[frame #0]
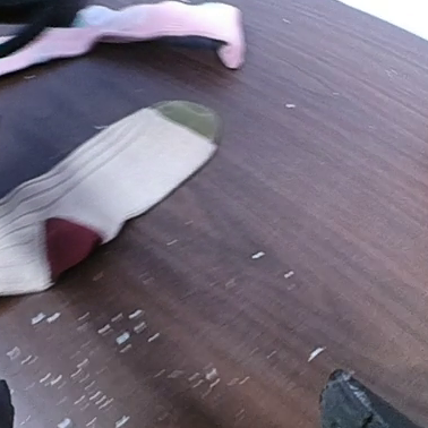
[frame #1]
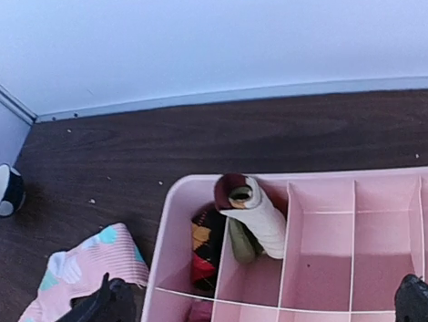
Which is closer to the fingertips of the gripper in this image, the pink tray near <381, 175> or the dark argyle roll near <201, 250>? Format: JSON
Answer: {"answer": "pink tray"}
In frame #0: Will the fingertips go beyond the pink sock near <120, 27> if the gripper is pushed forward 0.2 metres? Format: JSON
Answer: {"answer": false}
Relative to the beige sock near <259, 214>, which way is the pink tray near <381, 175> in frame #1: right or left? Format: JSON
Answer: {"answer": "right"}
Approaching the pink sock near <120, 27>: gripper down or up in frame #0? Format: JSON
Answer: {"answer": "up"}
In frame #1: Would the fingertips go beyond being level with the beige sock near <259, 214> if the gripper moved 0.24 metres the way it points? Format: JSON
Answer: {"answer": true}
